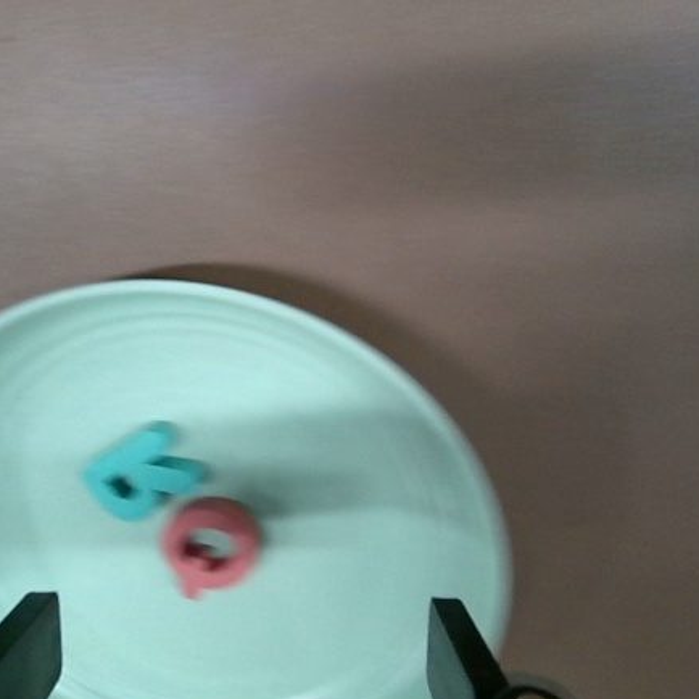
left or right from the gripper to the mint green plate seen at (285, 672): right
fingertip plane to the mint green plate: 6.7cm
Fingers up or down in cam image for the mint green plate: down
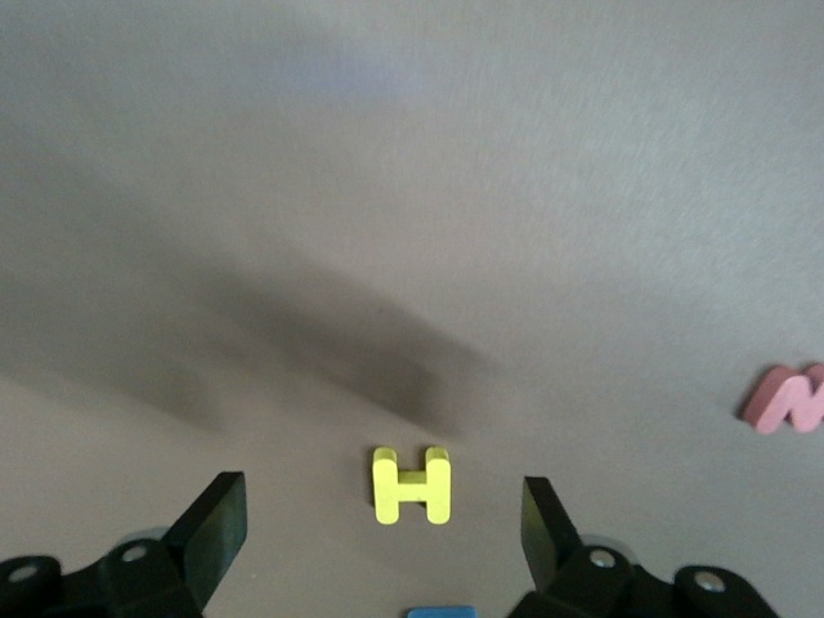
left or right from the gripper to the pink letter: right
fingertip plane to the pink letter: 1.4cm
Fingers up or down in cam image for the pink letter: up
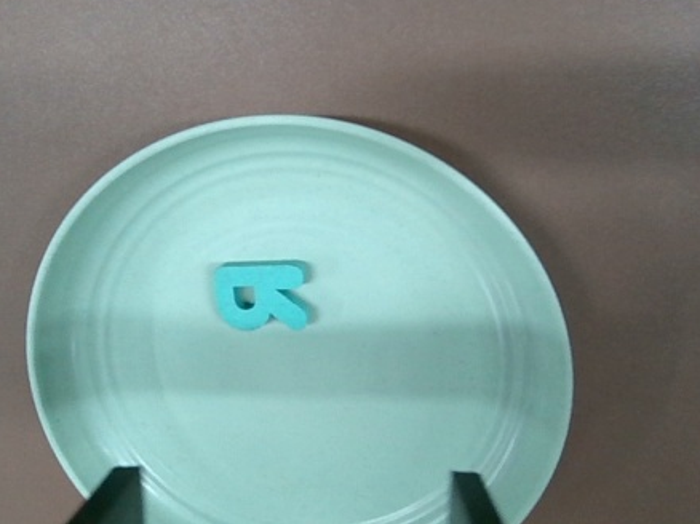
fingertip plane to the mint green plate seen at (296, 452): 9.3cm
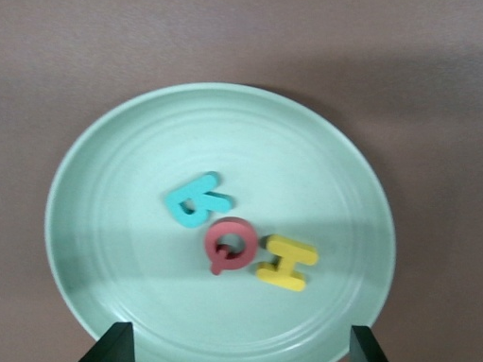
fingertip plane to the mint green plate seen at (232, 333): 8.6cm
